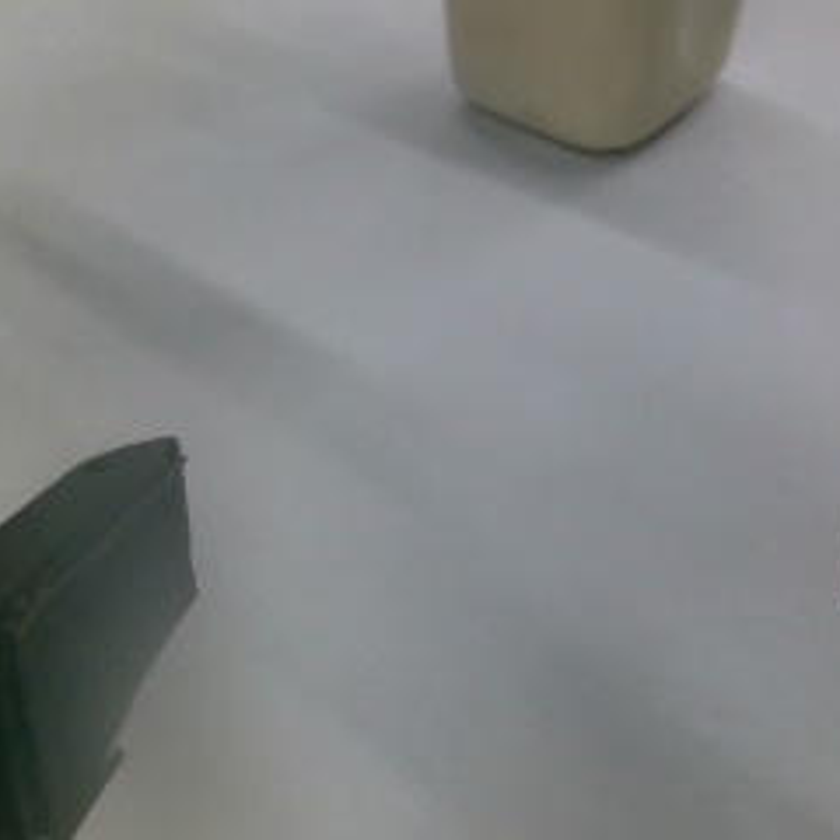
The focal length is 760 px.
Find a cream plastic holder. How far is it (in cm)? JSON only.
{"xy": [586, 68], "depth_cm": 22.5}
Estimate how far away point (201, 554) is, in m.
0.17
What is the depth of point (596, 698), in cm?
14.8
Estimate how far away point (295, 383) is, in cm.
20.2
